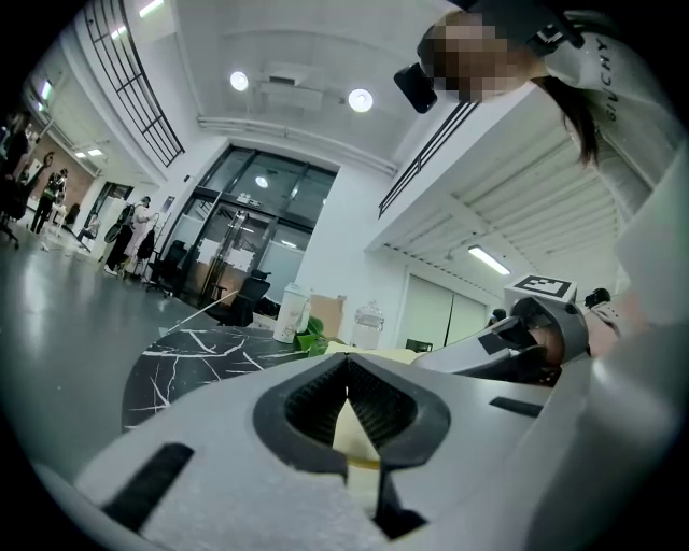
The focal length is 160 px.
1. Is the spot at pixel (334, 171) farther from the camera than the spot at pixel (320, 214), or is it the other way around?
The spot at pixel (334, 171).
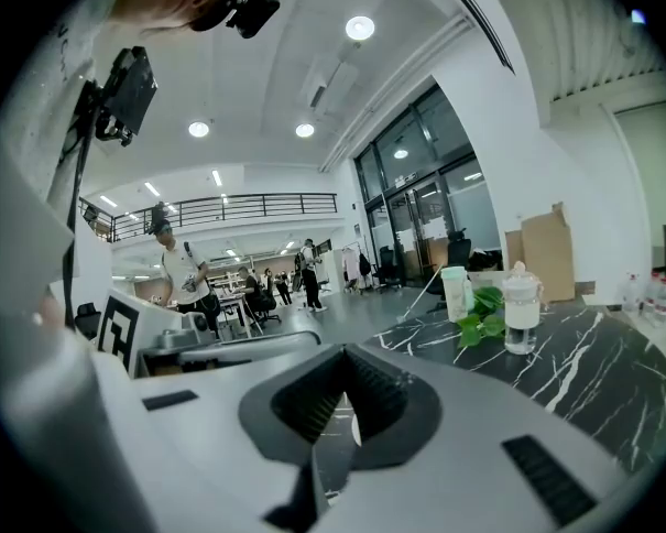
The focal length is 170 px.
2. Is the spot at pixel (477, 332) farther from the camera than the spot at pixel (310, 199), or is it the other way around?
The spot at pixel (310, 199).
